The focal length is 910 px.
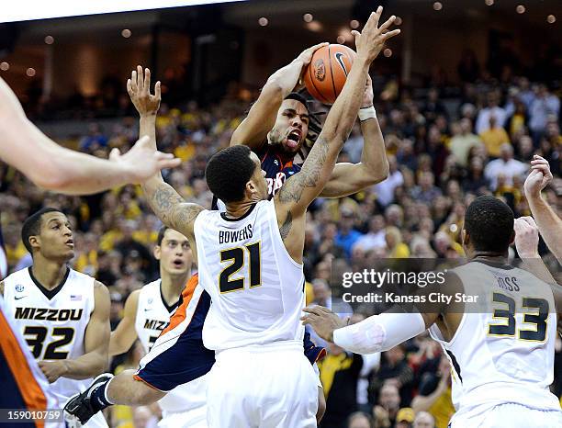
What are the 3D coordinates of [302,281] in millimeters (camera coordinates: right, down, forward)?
(119, 374, 5012)

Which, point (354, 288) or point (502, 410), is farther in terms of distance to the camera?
point (354, 288)

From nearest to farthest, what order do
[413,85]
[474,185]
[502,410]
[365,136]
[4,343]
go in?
[4,343] < [502,410] < [365,136] < [474,185] < [413,85]

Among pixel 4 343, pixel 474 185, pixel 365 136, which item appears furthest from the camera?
pixel 474 185

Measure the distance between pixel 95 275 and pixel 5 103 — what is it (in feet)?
35.8

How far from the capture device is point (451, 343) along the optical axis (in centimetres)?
441

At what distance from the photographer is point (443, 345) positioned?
14.8 ft

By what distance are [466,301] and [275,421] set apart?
1231 mm

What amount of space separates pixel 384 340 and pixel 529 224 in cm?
117

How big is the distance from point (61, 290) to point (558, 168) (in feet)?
27.7

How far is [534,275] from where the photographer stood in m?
4.62

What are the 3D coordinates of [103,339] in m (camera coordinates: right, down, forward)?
(-1.29, 0.91, 6.59)

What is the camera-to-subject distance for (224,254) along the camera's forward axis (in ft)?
16.0

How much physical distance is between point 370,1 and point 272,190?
50.6 feet

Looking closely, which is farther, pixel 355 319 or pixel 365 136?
pixel 355 319

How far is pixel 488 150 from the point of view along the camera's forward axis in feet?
47.7

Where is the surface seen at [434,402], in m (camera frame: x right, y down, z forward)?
(1.52, 1.86, 8.95)

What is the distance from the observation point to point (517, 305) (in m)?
4.45

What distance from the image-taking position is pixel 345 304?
10336 mm

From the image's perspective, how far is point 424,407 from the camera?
8914 millimetres

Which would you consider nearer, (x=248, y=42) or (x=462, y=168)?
(x=462, y=168)

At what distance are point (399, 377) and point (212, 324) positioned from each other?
4.62 m

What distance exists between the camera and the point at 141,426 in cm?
880
